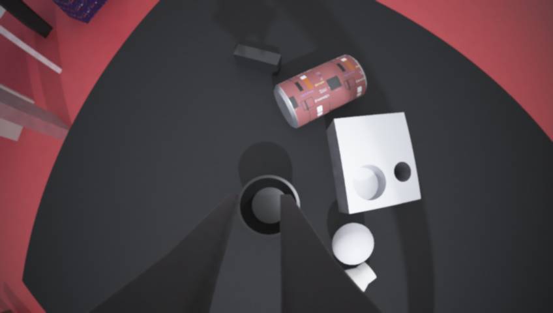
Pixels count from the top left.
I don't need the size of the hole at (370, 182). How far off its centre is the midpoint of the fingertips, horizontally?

~0.125 m

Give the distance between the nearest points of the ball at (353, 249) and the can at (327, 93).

~0.147 m

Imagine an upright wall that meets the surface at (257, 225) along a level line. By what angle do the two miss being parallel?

~10 deg

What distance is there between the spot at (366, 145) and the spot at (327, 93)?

~0.084 m

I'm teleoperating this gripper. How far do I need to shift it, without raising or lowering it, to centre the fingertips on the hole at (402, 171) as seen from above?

~0.174 m

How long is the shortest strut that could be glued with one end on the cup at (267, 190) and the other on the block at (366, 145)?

~0.059 m

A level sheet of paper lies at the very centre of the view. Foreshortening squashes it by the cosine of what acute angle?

~10 deg

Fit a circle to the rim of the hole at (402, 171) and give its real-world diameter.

~0.027 m

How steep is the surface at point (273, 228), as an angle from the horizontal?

~79 deg

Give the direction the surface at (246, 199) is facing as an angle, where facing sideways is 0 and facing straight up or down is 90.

~11 deg

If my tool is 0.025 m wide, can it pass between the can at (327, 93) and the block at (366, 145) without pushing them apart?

no

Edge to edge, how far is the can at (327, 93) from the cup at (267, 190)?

~0.075 m

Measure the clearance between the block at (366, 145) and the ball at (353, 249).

~0.016 m

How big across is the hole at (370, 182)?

~0.046 m

